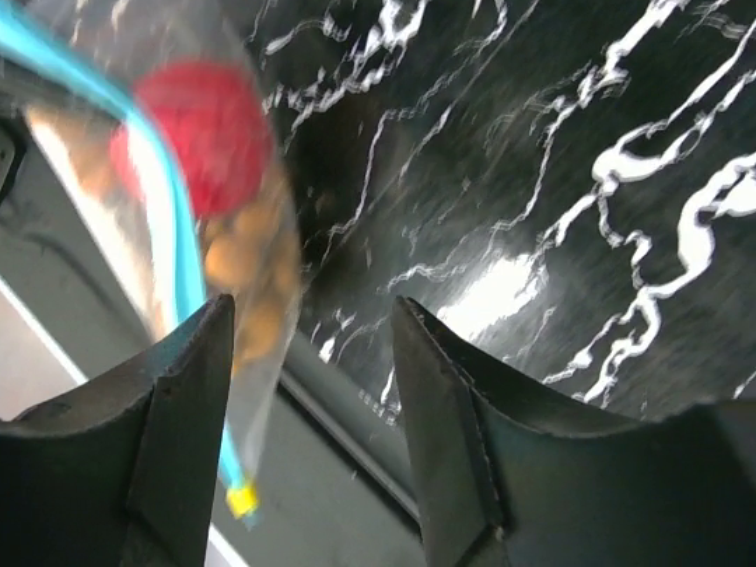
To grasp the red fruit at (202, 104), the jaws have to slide left.
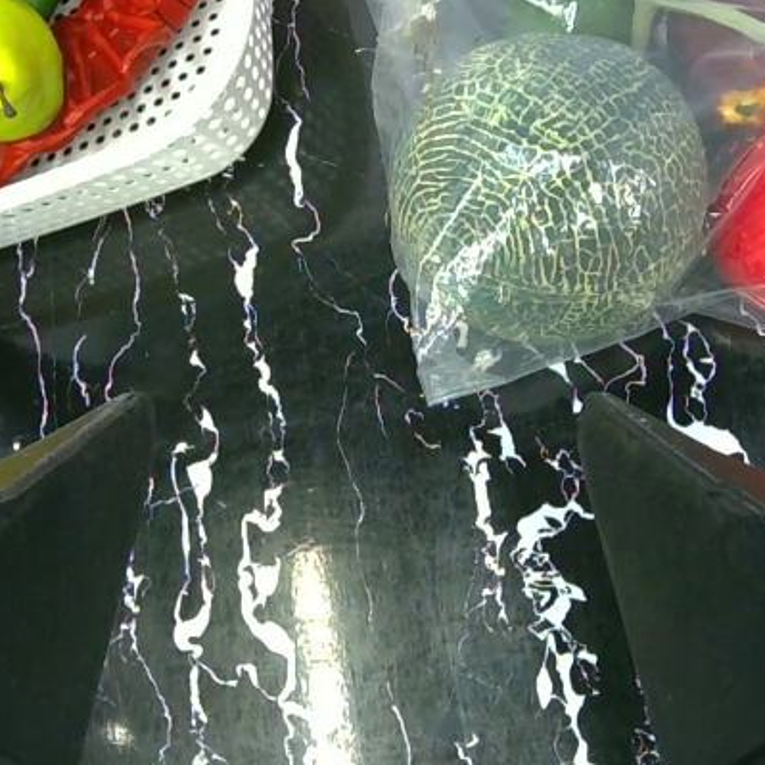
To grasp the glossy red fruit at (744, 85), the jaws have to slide right.
